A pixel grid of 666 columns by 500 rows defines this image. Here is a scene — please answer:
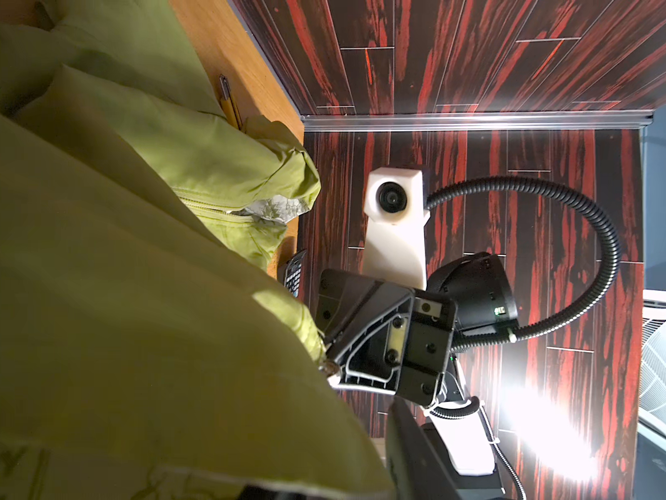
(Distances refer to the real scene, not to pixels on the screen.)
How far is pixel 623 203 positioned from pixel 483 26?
614 mm

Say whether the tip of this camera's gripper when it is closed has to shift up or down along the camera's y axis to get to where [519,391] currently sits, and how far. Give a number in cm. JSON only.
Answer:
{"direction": "down", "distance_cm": 31.0}

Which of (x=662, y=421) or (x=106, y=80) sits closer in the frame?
(x=106, y=80)

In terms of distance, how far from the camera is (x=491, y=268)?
24.6 cm

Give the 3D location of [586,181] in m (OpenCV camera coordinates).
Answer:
(0.696, -0.175, 0.735)

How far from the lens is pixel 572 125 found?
0.74 meters

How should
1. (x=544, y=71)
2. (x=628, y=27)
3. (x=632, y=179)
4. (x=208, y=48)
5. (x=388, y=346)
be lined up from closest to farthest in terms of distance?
(x=388, y=346)
(x=208, y=48)
(x=628, y=27)
(x=544, y=71)
(x=632, y=179)

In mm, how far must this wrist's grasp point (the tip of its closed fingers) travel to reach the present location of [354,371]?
67

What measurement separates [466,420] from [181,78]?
478mm

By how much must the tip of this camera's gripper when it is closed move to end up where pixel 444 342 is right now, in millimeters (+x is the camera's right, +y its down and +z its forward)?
(70, 4, 87)

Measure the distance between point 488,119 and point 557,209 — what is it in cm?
30.2

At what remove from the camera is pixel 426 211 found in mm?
192

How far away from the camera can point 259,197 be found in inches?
16.80

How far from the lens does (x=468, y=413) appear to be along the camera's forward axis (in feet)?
0.96

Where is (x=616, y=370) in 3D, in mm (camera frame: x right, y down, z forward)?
(743, 295, 689)

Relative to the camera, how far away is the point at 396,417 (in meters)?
0.08

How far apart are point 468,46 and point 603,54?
0.871ft

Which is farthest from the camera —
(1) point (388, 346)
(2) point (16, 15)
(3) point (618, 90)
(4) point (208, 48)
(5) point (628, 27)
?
(3) point (618, 90)

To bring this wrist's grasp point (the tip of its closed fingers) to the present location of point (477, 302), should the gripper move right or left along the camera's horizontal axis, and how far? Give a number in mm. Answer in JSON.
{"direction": "right", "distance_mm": 122}

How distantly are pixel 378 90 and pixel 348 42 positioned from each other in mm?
169

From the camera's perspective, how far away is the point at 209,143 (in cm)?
31.8

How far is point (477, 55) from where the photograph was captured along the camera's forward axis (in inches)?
22.05

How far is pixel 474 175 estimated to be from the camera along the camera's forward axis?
79.5 centimetres

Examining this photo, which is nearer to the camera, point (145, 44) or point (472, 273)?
point (472, 273)

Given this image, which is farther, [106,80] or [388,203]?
[106,80]

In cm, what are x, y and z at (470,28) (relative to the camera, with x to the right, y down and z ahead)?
(24.9, -37.1, 49.7)

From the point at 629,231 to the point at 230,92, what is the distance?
998mm
